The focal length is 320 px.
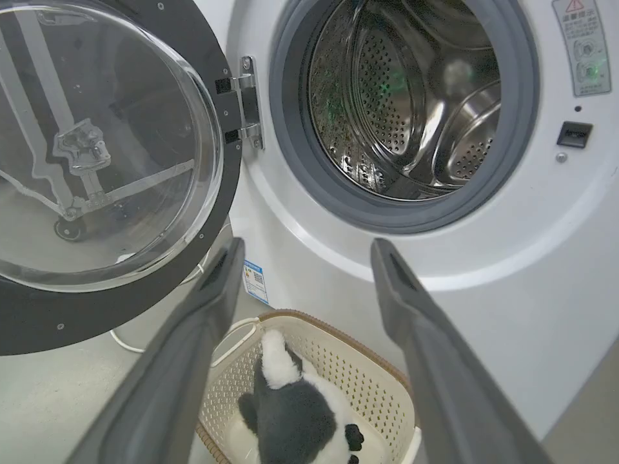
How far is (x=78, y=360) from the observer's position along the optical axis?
0.68m

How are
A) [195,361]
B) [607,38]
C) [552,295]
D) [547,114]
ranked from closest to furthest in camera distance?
[195,361] < [607,38] < [547,114] < [552,295]

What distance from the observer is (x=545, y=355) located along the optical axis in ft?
1.22

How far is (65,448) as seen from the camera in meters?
0.52

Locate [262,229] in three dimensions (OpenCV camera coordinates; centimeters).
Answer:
(-9.1, -0.5, 61.0)

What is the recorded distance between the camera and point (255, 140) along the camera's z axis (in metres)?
0.53

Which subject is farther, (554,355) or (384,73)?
(384,73)

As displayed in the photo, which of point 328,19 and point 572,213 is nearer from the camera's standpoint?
point 572,213

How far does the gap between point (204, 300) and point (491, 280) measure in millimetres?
374

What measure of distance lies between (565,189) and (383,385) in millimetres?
344

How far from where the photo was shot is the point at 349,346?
0.51 metres

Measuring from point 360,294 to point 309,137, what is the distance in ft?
0.89

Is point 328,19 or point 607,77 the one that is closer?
point 607,77

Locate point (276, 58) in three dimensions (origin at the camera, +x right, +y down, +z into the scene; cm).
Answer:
(-4.6, -24.1, 43.5)

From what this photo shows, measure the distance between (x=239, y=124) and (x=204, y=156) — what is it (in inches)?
2.96

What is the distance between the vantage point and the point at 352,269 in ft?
1.68

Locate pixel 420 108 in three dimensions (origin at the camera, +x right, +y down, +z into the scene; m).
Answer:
(0.244, -0.272, 0.701)

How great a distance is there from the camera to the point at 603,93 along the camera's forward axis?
0.25m

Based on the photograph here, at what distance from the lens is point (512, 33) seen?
10.63 inches

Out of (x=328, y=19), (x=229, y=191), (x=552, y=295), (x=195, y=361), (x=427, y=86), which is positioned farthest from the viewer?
(x=427, y=86)

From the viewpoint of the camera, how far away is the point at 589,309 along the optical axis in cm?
31.8

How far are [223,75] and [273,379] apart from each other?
0.46 meters

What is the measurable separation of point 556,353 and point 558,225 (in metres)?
0.16
